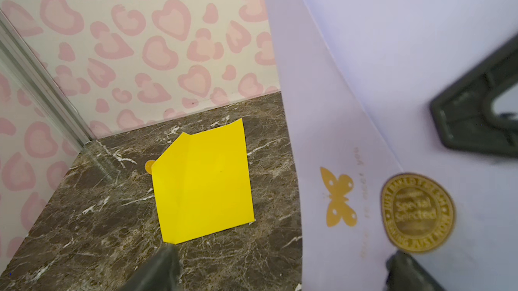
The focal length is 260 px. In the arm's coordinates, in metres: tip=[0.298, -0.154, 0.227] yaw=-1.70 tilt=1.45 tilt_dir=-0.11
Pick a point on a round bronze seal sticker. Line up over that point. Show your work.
Round bronze seal sticker: at (419, 215)
Where the gripper would land: below the picture
Offset right in the picture ≈ 0.045 m
Offset up in the picture ≈ -0.004 m
Picture right, in the arm's axes = (cos(yaw), sin(yaw)) = (cos(-1.70), sin(-1.70)) = (-0.129, -0.992)
Picture up, in the arm's axes = (-sin(yaw), cos(yaw)) = (0.992, -0.129)
Move = offset right * picture right + offset up * picture up = 0.045 * (-0.129, -0.992) + (-0.004) * (0.992, -0.129) = (-0.010, -0.044) m
New position = tip + move = (0.298, -0.154) + (-0.010, -0.044) = (0.288, -0.198) m
Distance to move = sqrt((-0.010)^2 + (-0.044)^2) = 0.045 m
Lined up before moving (within 0.02 m)? 0.045 >= 0.02, so no
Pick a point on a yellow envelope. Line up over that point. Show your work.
Yellow envelope: at (198, 172)
Where the gripper would land: below the picture
Offset right in the picture ≈ -0.168 m
Offset up in the picture ≈ 0.260 m
Picture right, in the arm's axes = (cos(yaw), sin(yaw)) = (cos(-1.70), sin(-1.70)) = (-0.129, -0.992)
Picture up, in the arm's axes = (-sin(yaw), cos(yaw)) = (0.992, -0.129)
Move = offset right * picture right + offset up * picture up = -0.168 * (-0.129, -0.992) + 0.260 * (0.992, -0.129) = (0.280, 0.133) m
New position = tip + move = (0.298, -0.154) + (0.280, 0.133) = (0.578, -0.021) m
Distance to move = sqrt(0.280^2 + 0.133^2) = 0.310 m
Lined up before moving (within 0.02 m)? 0.310 >= 0.02, so no
